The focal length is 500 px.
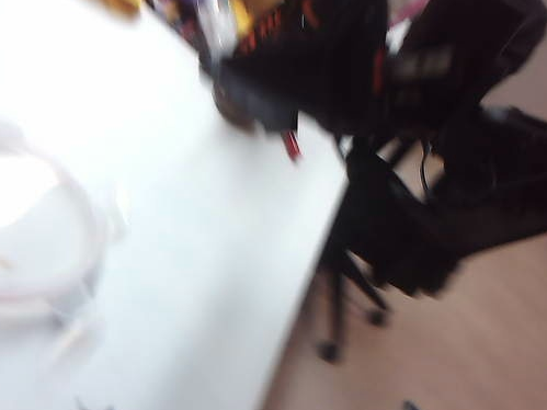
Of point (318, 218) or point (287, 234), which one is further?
point (318, 218)

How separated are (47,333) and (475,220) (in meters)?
1.20

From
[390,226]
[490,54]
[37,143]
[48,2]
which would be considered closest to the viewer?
[490,54]

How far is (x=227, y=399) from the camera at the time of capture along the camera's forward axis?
43.2cm

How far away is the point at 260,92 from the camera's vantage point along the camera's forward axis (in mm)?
267

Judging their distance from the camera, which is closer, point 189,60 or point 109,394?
point 109,394

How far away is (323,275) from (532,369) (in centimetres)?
170.6

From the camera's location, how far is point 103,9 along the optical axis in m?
0.61

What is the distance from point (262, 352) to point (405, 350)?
1703 mm

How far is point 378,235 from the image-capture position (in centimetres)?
140.1

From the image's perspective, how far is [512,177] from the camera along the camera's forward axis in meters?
0.33

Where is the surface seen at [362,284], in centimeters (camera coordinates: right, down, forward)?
(32.7, 29.3, 180.5)

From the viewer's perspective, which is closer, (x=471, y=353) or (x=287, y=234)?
(x=287, y=234)

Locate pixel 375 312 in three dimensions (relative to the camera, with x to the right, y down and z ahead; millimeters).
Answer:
(422, 448, 2024)

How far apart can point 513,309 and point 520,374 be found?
1.767 ft

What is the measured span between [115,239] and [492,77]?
1.081ft

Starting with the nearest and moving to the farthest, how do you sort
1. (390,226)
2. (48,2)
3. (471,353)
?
(48,2), (390,226), (471,353)

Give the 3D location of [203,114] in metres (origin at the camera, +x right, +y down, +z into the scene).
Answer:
(-0.087, -0.113, 0.635)

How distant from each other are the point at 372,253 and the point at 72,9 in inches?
42.04

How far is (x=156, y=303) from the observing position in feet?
1.44

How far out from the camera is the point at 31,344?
0.35 metres

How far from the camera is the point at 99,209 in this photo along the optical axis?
0.45m

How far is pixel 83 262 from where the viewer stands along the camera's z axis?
416mm
